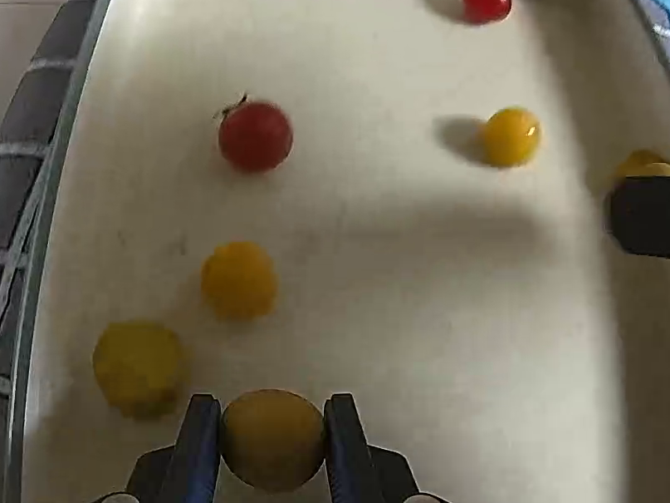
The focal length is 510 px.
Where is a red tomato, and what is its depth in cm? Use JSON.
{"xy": [256, 135], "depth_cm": 14.6}
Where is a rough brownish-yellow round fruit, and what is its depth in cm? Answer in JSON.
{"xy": [269, 428], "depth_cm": 10.7}
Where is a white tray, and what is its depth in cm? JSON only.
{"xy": [550, 379], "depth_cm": 13.7}
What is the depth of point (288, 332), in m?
0.146
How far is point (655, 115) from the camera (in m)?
0.146
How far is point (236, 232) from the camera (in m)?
0.156
